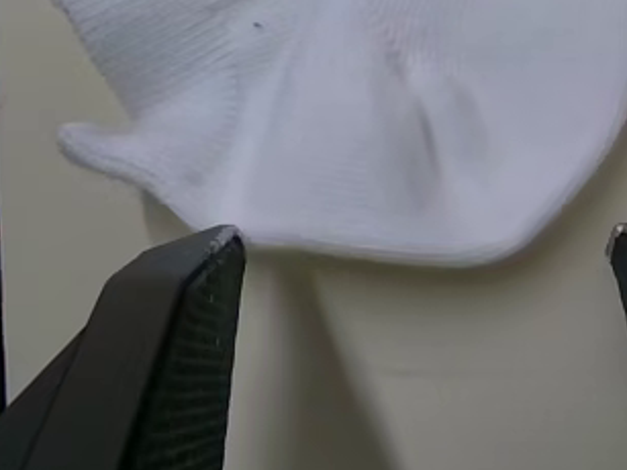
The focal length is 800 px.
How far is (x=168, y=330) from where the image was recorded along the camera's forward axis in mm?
74

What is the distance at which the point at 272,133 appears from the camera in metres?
0.125

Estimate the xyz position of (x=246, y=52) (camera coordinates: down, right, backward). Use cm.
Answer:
(-3.1, -1.1, -13.3)

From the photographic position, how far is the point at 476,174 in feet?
0.378

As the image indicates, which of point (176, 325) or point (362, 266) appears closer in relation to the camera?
point (176, 325)

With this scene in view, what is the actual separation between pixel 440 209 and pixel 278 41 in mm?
42

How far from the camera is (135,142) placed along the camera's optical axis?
0.437ft

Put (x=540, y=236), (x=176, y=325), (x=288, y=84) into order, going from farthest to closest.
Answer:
1. (x=288, y=84)
2. (x=540, y=236)
3. (x=176, y=325)

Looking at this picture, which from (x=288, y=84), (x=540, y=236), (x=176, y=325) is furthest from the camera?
(x=288, y=84)

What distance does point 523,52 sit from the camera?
12.0cm

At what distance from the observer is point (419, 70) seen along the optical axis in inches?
4.91

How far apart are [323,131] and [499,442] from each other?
0.052m

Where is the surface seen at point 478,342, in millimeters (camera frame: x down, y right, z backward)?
(14, 21, -104)

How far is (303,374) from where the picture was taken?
11.1 centimetres

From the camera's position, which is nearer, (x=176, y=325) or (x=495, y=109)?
(x=176, y=325)

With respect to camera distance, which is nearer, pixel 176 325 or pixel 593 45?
pixel 176 325

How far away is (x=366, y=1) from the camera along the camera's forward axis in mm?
132

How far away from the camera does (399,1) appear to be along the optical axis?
0.429 ft

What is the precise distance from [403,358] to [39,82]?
0.277ft

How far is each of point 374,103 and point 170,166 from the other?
0.034 metres

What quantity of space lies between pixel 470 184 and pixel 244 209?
34 millimetres

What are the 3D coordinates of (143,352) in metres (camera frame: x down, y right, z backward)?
(0.010, -0.014, -0.071)

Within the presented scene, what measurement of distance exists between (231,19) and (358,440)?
0.073m
